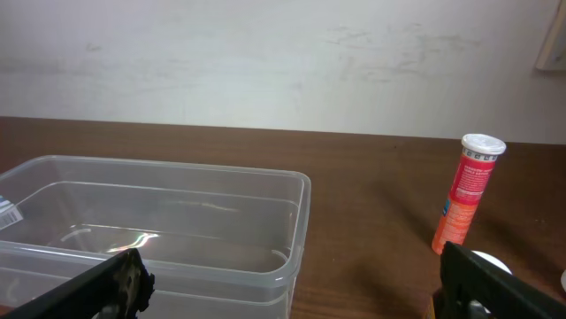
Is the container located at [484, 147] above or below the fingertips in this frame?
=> above
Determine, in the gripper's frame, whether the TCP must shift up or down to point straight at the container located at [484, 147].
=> down
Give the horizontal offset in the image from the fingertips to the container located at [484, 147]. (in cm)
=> right: 17.8
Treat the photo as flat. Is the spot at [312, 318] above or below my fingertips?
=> below
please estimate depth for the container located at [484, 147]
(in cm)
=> 25.0
